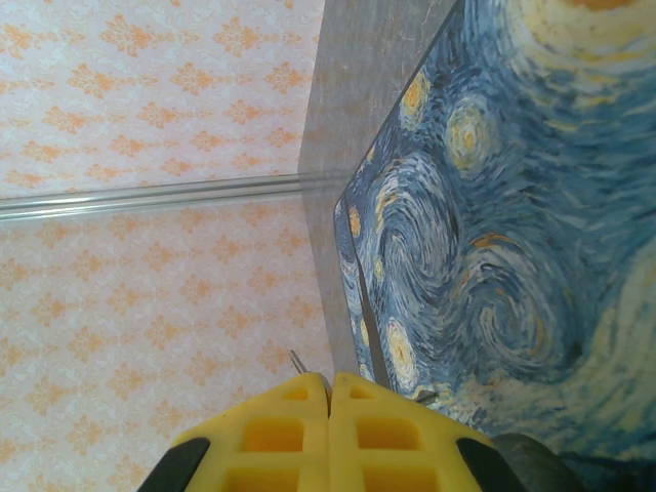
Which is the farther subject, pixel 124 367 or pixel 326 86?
pixel 124 367

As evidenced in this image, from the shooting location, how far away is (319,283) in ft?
2.27

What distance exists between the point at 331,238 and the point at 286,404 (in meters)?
0.48

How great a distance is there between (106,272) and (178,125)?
1.018 feet

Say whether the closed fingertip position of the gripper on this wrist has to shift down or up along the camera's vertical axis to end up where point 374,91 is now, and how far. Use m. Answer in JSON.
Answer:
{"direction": "up", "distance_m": 0.159}

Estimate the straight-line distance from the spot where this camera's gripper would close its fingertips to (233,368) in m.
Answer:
0.66

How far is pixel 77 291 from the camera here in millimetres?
704

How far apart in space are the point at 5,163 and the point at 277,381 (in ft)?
1.85

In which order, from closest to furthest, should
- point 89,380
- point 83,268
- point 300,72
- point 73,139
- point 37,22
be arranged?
point 37,22
point 300,72
point 73,139
point 89,380
point 83,268

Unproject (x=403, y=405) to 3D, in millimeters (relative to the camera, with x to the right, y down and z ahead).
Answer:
(13, 31, 75)

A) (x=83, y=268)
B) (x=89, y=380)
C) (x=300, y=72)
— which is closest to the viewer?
(x=300, y=72)

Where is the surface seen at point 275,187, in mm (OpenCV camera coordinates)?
(-114, -112, 806)

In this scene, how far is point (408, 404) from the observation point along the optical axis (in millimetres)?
76

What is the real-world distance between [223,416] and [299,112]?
613 mm

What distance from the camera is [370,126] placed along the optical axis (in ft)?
1.14

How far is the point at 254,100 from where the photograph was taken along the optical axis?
597 mm

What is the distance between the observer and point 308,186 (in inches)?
27.08

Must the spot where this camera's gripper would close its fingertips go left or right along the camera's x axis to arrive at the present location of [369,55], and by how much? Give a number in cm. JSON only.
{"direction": "right", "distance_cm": 3.0}

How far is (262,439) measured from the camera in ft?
0.24

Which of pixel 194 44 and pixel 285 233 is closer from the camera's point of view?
pixel 194 44

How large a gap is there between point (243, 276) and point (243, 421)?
2.325ft

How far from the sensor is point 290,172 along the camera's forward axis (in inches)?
31.90

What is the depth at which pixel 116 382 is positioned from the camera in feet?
2.18

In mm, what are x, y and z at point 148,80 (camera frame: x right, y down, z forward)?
(-243, -214, 524)

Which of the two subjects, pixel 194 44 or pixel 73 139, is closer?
pixel 194 44

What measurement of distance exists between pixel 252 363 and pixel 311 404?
0.67m

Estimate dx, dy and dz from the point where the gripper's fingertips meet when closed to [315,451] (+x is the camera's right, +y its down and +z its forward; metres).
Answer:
(-0.003, -0.003, -0.032)
